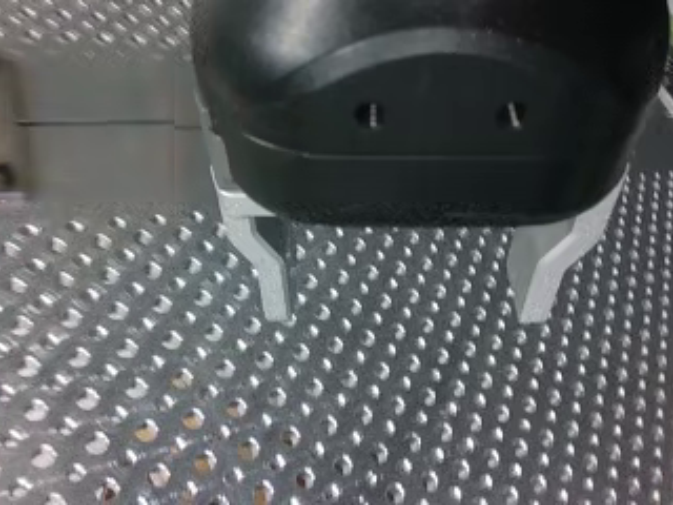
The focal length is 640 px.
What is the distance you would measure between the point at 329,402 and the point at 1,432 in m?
0.140

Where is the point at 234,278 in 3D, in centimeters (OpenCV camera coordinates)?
(-5.3, 1.4, 33.4)

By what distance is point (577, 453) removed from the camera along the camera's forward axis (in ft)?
1.131

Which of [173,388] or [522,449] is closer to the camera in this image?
[173,388]

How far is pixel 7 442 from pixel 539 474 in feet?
0.821

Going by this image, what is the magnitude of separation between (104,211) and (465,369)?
211mm

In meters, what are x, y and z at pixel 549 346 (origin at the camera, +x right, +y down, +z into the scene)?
(0.130, 0.057, 0.383)

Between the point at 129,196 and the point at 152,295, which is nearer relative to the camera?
the point at 152,295

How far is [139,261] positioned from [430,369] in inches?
6.34

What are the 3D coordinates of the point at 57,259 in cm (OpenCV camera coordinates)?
(-13.1, 0.4, 30.7)

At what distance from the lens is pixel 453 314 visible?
0.372 meters

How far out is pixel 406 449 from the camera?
311 mm

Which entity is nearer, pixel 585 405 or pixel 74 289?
pixel 74 289

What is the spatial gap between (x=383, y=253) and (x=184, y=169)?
12.4cm

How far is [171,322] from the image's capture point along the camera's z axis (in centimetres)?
30.8

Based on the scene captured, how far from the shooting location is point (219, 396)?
0.295 m

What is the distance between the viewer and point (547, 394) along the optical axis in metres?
0.365

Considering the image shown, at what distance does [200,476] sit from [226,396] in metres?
0.038

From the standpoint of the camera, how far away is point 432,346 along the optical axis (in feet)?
1.158

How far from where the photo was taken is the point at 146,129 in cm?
37.2

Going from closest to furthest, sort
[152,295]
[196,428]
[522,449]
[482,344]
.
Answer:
[196,428] < [152,295] < [522,449] < [482,344]

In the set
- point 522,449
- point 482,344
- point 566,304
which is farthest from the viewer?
point 566,304

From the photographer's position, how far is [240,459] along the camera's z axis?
0.922ft
